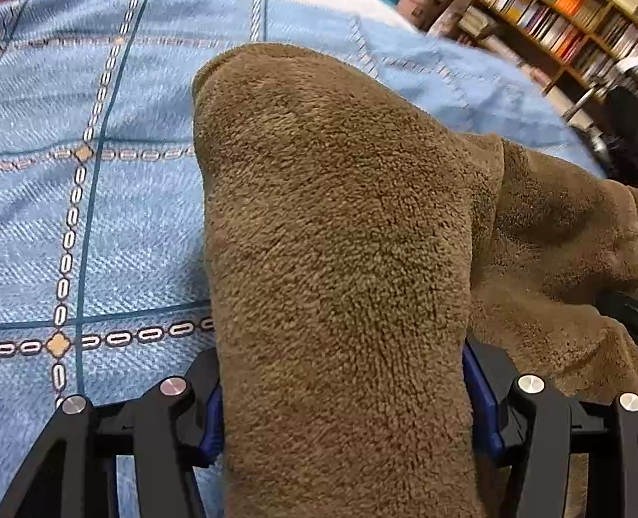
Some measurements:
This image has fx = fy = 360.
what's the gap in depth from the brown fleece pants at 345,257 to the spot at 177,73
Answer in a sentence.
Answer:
Compared with the brown fleece pants at 345,257, the spot at 177,73 is farther from the lens by 6.5 inches.
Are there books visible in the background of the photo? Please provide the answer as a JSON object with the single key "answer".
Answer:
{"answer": "yes"}
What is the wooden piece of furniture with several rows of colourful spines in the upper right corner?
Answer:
A bookshelf
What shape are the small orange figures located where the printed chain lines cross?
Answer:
Diamond-shaped
